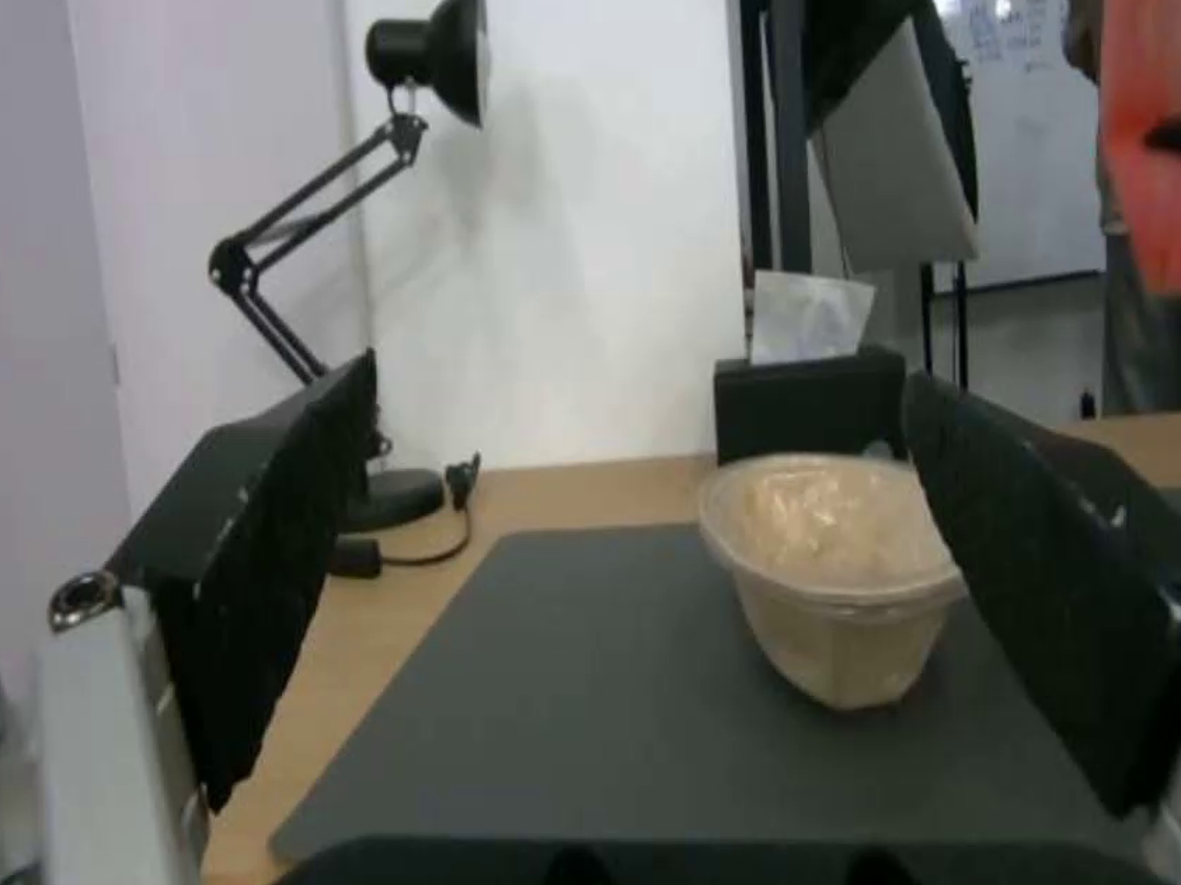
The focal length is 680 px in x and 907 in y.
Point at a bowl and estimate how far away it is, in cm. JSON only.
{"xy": [831, 544], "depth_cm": 45.1}
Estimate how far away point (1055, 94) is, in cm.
249.0
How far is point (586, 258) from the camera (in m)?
0.93
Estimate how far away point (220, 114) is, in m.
0.98
